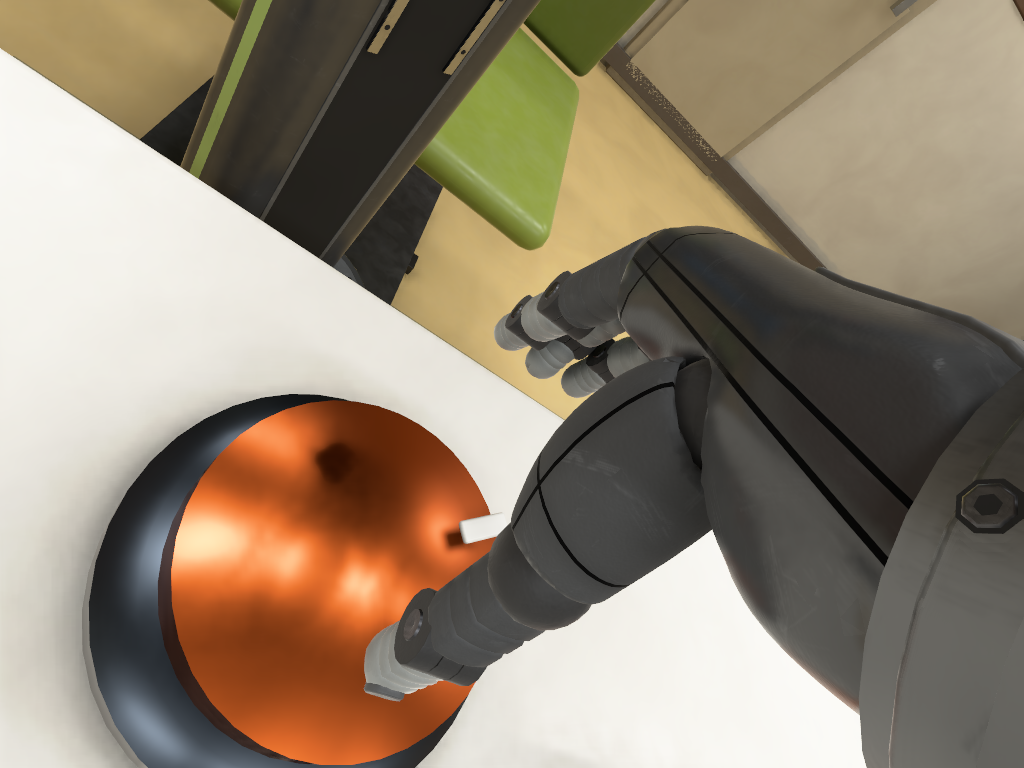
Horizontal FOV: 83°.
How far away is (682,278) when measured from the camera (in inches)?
3.65

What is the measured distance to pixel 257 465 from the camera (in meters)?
0.219

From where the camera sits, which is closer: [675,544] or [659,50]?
[675,544]

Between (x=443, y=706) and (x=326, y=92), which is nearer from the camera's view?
(x=443, y=706)

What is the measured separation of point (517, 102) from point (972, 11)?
2.773 m

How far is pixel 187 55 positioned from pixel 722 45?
96.82 inches

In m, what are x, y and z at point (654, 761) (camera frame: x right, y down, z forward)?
(0.087, 0.229, 0.353)

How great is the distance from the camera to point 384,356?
351 millimetres

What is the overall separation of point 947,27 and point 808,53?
594 mm

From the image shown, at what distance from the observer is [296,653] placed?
19.7cm

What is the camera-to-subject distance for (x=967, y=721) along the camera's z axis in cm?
3.7

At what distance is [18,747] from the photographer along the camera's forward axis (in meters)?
0.189

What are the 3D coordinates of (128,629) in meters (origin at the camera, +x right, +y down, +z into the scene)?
(-0.132, 0.085, 0.200)

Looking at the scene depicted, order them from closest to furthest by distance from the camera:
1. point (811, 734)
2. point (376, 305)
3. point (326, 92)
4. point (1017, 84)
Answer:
1. point (376, 305)
2. point (811, 734)
3. point (326, 92)
4. point (1017, 84)

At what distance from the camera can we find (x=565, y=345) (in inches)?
7.15

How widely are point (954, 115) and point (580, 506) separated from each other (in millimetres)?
3864

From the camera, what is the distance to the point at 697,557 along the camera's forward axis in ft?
1.533

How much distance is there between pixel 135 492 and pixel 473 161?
81.7 cm

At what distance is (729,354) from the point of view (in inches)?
2.85

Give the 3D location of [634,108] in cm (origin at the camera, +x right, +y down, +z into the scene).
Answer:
(64.3, -144.6, 304.9)

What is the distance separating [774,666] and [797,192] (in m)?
3.509

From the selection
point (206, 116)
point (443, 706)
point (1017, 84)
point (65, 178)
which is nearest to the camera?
point (443, 706)

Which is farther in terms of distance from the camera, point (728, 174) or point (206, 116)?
point (728, 174)
